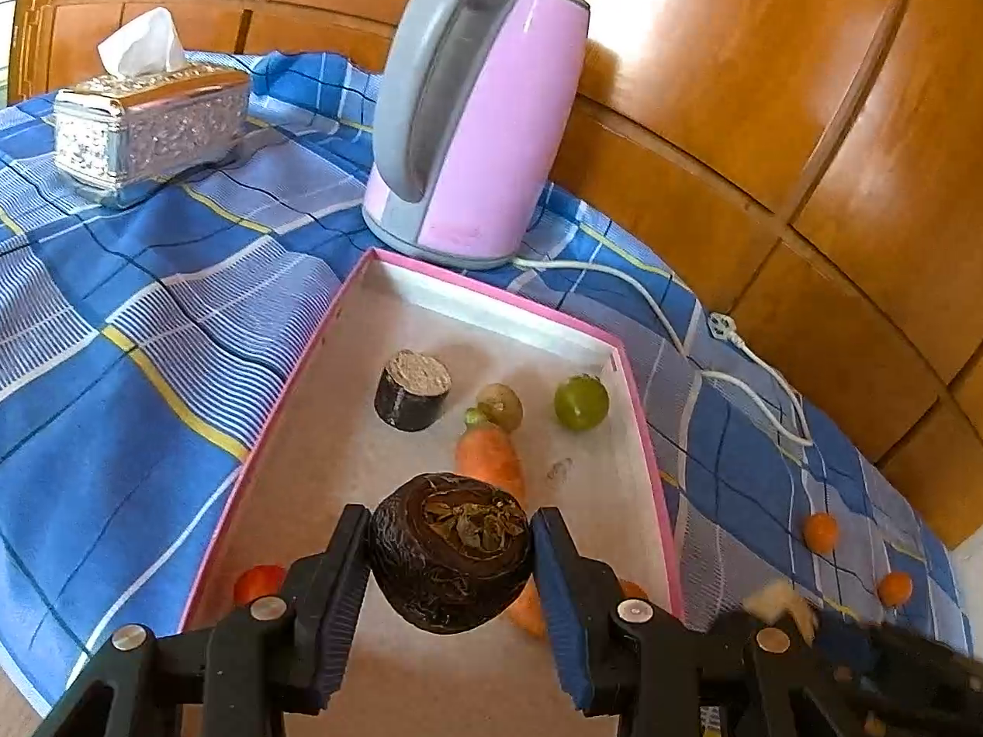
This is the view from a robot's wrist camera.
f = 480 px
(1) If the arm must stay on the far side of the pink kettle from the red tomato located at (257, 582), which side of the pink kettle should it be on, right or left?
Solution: right
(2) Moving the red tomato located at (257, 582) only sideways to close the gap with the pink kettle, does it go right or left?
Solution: right
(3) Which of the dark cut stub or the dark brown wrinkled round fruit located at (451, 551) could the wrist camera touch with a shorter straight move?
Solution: the dark brown wrinkled round fruit
